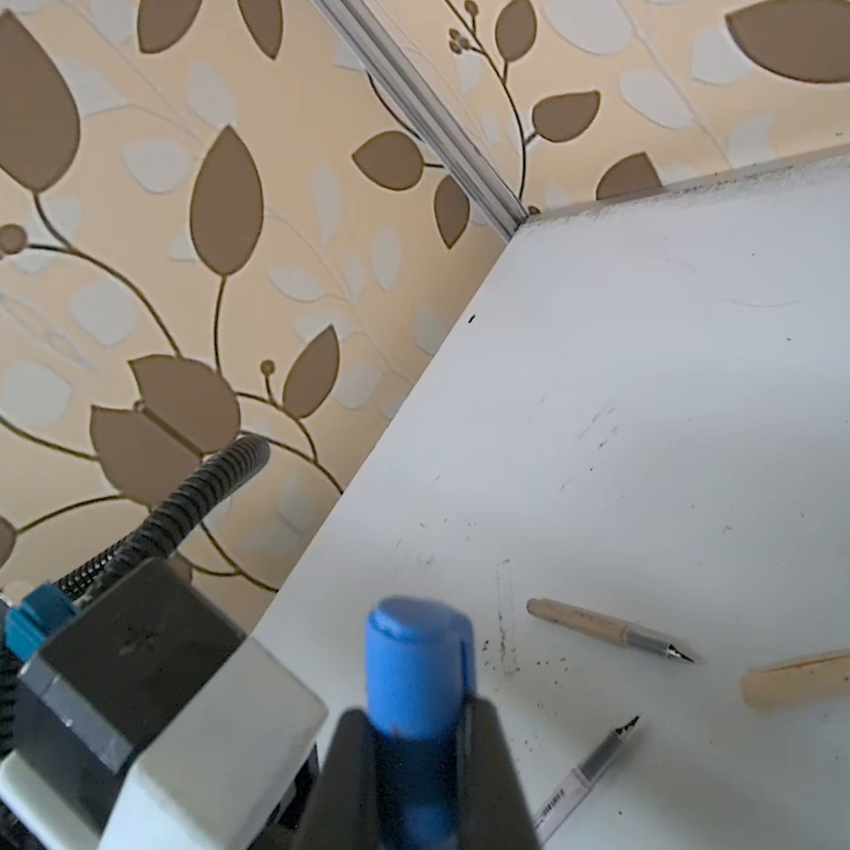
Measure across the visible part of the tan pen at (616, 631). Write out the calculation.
Actual span: about 10.8 cm
Edge pixels: (527, 606), (691, 653)
Apparent span = sqrt((691 - 527)^2 + (653 - 606)^2) = 171 px
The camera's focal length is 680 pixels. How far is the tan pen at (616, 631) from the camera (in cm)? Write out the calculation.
Depth = focal length * actual span / apparent span = 680 * 10.8 / 171 = 42.9 cm
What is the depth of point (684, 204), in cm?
63.9
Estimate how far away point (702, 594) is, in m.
0.382
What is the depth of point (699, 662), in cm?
36.0
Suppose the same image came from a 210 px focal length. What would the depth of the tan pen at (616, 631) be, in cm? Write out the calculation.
Depth = focal length * actual span / apparent span = 210 * 10.8 / 171 = 13.3 cm
